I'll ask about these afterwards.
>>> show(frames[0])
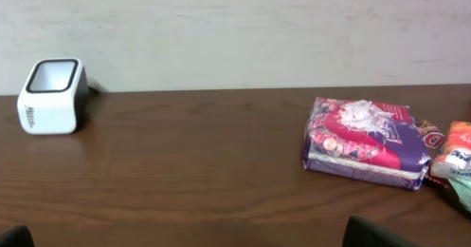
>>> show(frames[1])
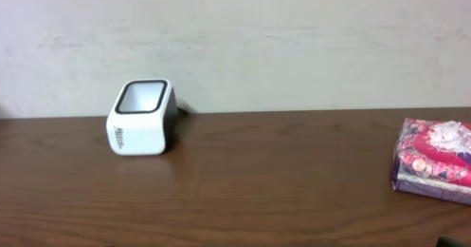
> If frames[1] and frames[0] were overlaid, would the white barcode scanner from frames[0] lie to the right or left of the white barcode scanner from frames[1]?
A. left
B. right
A
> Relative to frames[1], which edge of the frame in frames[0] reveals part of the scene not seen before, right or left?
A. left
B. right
B
